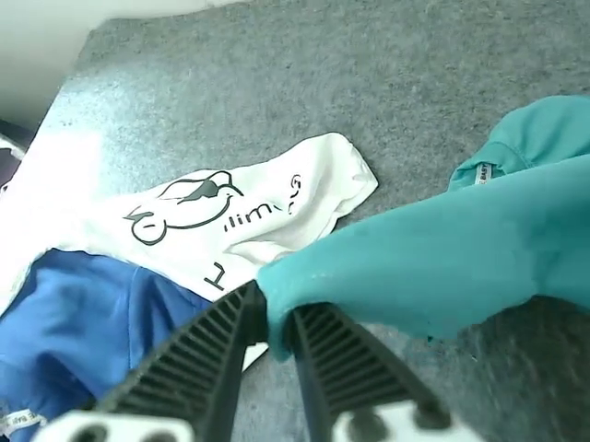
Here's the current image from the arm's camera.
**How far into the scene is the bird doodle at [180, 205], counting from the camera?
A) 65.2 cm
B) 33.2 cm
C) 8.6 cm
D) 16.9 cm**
B

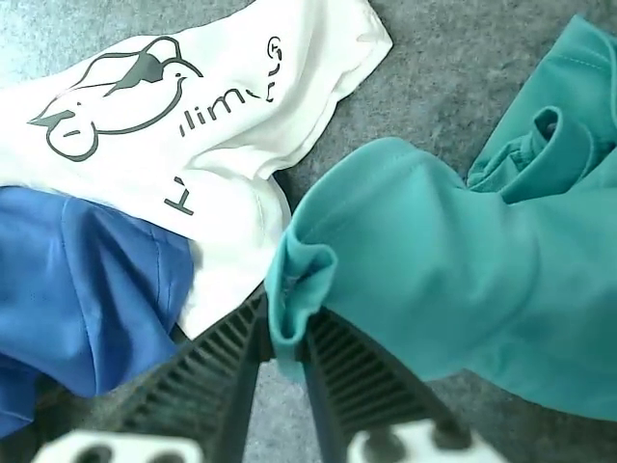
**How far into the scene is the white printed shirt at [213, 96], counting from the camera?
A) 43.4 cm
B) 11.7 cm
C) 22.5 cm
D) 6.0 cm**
C

